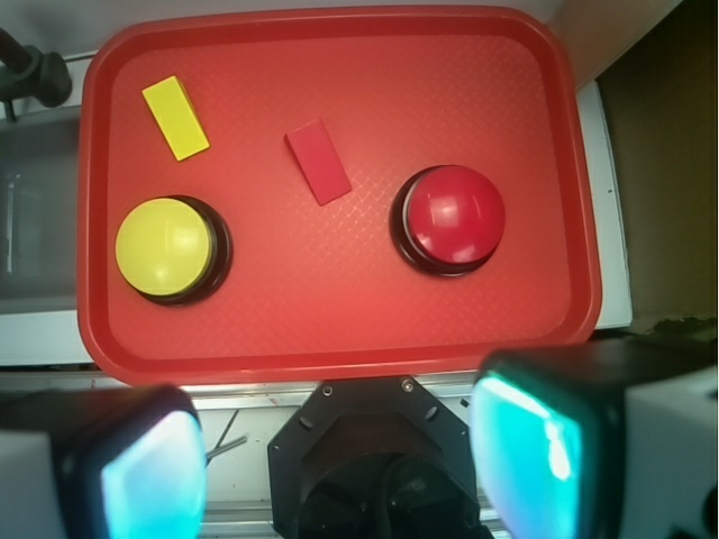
Q: Is the round red-domed button at x=452, y=216 more than 0.04 metres wide, edge to edge?
A: yes
Q: how wide is the small red plastic wedge, more than 0.05 metres?
A: no
Q: Let me know the depth of the red textured tray. Use m. Just the number.
A: 0.297
Q: If you measured the small red plastic wedge with a tape, what would you get along its longest side, in m? Just the number.
A: 0.062
Q: the depth at the yellow-domed button at x=167, y=246, in m? Just the number.
A: 0.264
Q: At what distance from the camera does the small red plastic wedge appear, in m? Just the number.
A: 0.293
Q: What's the straight distance from the round red-domed button at x=452, y=216 over to the red textured tray at x=337, y=325, in m? Just the number.
A: 0.121
